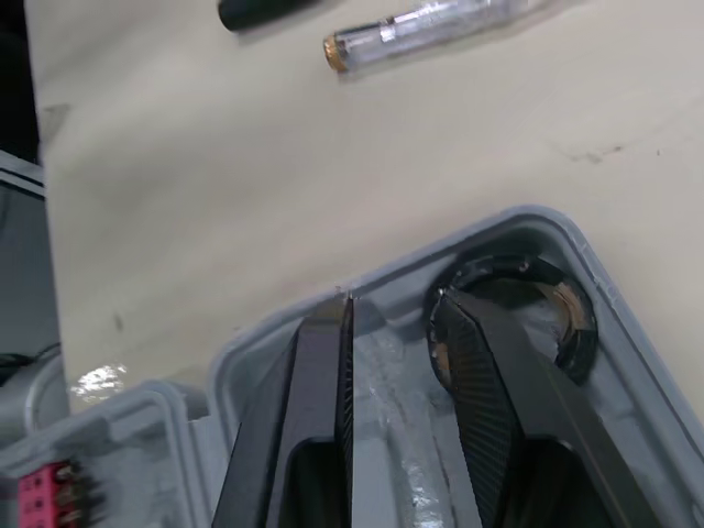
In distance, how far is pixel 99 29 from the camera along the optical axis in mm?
257

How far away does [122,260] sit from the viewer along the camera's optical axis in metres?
0.200

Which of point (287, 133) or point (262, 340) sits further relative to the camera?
point (287, 133)

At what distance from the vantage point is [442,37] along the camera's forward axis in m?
0.167

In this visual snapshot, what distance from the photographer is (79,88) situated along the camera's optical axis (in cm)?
24.9

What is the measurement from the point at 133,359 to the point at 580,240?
0.173m

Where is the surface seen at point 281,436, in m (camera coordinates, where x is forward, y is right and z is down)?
(0.060, -0.010, 0.024)

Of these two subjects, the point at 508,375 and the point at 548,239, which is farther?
the point at 548,239

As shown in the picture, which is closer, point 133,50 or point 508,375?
point 508,375

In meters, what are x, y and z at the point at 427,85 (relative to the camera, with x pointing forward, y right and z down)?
(0.168, 0.029, -0.069)

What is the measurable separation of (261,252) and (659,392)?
13.5cm

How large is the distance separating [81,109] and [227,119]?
0.106 metres

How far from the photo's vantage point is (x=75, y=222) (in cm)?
21.9

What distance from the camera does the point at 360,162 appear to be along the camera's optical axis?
16.9cm

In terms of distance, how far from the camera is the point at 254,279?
171 millimetres

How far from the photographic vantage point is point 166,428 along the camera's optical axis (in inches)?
5.56

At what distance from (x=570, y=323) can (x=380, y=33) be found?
5.12 inches

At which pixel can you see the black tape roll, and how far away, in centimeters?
(574, 321), 11.4 centimeters
